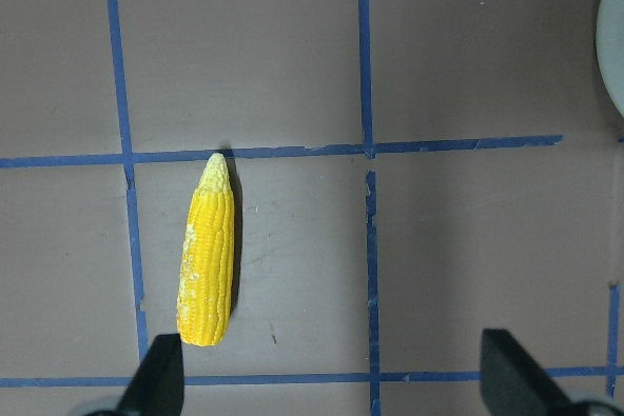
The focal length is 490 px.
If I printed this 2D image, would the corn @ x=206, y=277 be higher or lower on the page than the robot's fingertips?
Higher.
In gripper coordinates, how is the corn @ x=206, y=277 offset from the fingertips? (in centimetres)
Left by 9.2 cm, down by 7.6 cm, forward by 28.4 cm.
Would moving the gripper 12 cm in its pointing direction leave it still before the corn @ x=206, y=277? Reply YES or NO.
YES.
